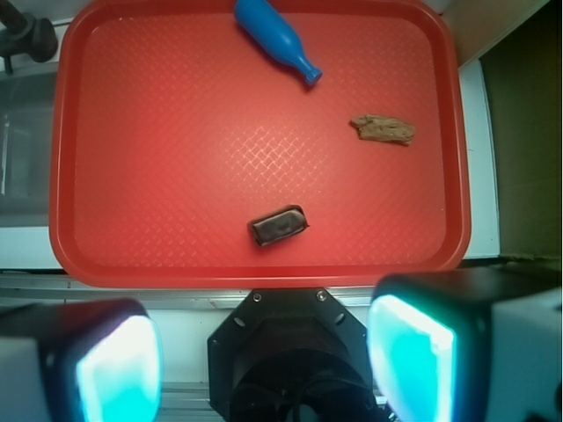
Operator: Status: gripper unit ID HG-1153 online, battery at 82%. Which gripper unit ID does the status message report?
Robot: The gripper unit ID is HG-1153.
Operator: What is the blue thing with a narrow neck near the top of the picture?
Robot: A blue bottle
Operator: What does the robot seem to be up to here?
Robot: Picking objects from a tray
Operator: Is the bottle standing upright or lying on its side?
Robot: It is lying on its side.
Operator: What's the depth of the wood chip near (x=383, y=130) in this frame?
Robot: 29.2cm
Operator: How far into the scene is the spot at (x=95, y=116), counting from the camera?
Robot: 29.8cm
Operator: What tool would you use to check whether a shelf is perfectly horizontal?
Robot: A spirit level
